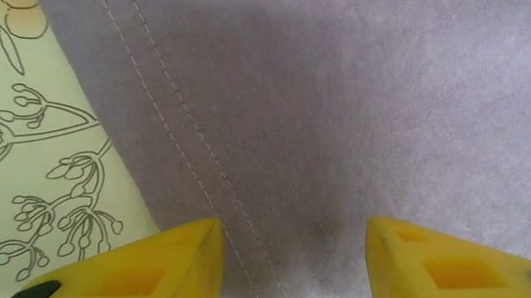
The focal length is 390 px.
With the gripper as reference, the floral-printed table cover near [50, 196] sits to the left.
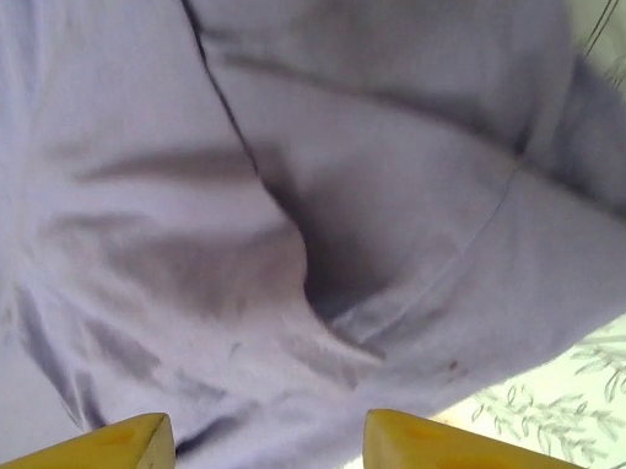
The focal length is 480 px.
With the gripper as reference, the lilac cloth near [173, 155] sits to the left.
